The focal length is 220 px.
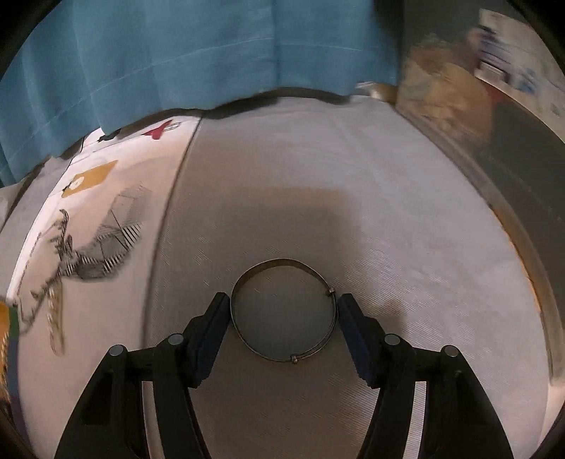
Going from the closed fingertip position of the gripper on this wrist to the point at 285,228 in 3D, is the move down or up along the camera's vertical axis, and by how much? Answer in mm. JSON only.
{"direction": "up", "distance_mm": 44}

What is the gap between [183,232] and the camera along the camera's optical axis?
15.6 cm

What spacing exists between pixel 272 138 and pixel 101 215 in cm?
21.5

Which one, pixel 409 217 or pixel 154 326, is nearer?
pixel 154 326

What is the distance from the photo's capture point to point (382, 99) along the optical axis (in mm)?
363

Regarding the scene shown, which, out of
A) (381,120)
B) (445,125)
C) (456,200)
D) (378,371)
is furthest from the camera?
(381,120)

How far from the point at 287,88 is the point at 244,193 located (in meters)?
0.292

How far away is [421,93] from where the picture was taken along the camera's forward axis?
0.252m

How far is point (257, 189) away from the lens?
0.603ft

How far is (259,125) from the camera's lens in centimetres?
26.5

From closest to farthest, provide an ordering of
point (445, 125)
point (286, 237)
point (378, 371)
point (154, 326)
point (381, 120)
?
point (378, 371) < point (154, 326) < point (286, 237) < point (445, 125) < point (381, 120)

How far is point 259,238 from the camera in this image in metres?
0.152

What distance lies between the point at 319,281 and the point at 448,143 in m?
0.297

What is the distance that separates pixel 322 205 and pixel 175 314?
134 millimetres

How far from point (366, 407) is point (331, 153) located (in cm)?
22.9

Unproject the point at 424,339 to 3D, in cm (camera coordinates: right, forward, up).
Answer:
(8.9, 10.4, -6.3)

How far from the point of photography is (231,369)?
0.328 feet

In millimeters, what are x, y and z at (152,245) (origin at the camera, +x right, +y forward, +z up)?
(-102, 149, -6)

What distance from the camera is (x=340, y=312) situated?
4.15 inches

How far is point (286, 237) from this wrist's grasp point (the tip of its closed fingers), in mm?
44

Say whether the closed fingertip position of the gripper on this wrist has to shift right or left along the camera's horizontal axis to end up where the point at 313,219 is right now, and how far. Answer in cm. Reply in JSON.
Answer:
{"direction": "right", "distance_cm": 2.2}

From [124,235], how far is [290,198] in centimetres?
15.1

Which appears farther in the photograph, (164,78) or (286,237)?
(164,78)

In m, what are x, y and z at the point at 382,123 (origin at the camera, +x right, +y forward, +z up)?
(0.156, 0.282, 0.181)

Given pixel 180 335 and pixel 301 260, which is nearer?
pixel 180 335

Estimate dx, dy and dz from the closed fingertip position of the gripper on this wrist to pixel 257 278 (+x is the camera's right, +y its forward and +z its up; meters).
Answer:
(-0.017, 0.006, 0.011)

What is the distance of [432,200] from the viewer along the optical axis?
0.178 metres
